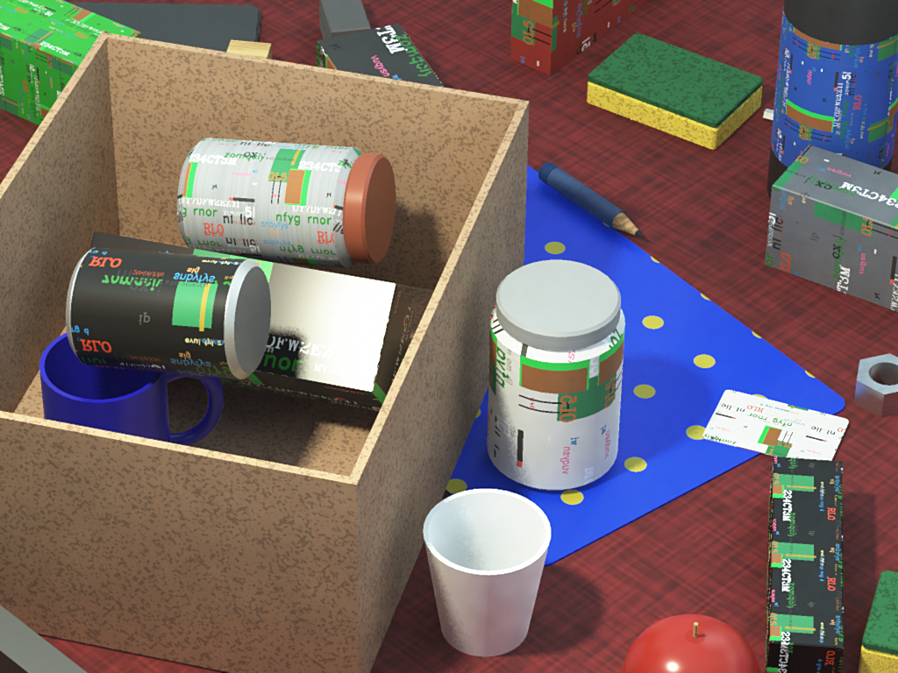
Estimate depth: the box at <805, 567>. In meters, please. 1.89 meters
Estimate depth: the can at <168, 313>. In meters, please. 1.88 meters
Estimate depth: the nut at <878, 385>. In meters, please. 2.06 meters
Estimate depth: the marker at <587, 198>. In meters, please. 2.23 meters
Estimate depth: the spot at pixel <802, 597>. In meters, please. 1.87 meters
Estimate depth: the spot at pixel <112, 400>. In meters, please. 1.91 meters
